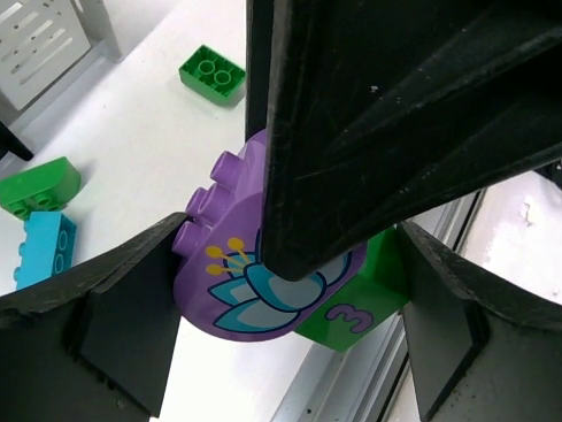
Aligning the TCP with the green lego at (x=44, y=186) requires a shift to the left.
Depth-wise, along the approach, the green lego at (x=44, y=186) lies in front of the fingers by 103 mm.
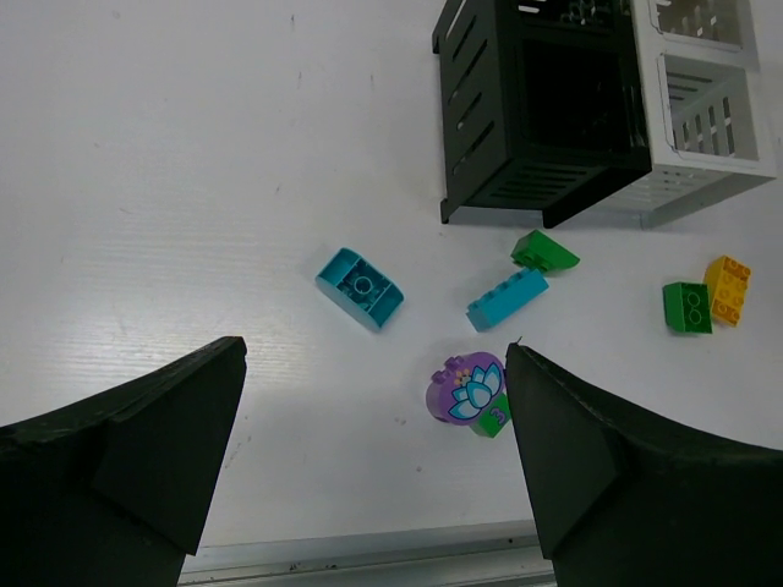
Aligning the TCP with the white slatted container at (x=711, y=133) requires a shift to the right.
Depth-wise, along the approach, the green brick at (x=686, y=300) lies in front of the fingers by 197 mm.
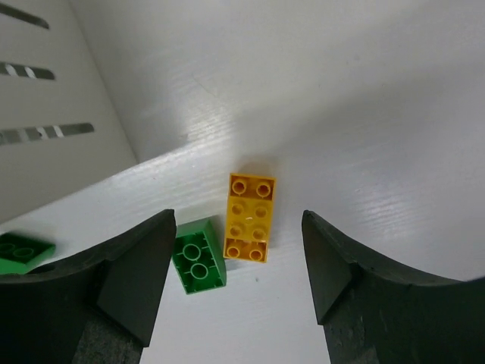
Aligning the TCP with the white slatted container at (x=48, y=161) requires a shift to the left.
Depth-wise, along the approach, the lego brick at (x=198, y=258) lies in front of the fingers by 15 mm.
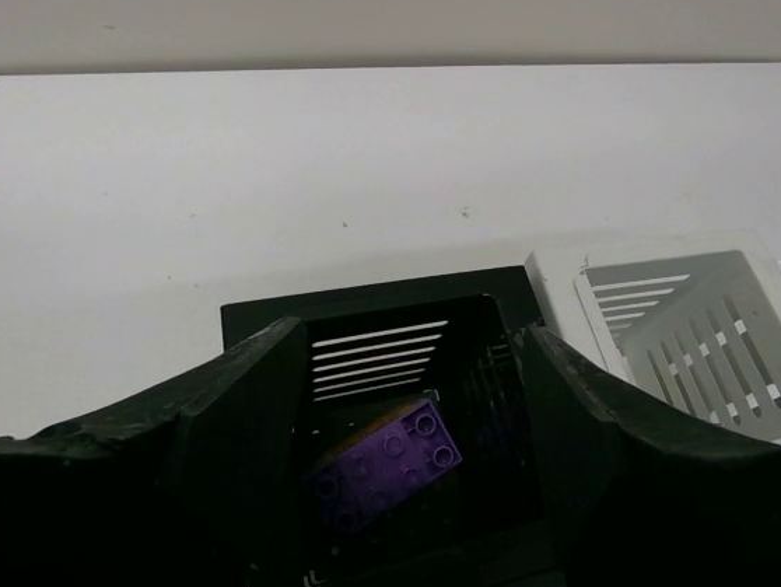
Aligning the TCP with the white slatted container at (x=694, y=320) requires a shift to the right.
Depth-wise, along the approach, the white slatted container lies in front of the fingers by 65 mm.
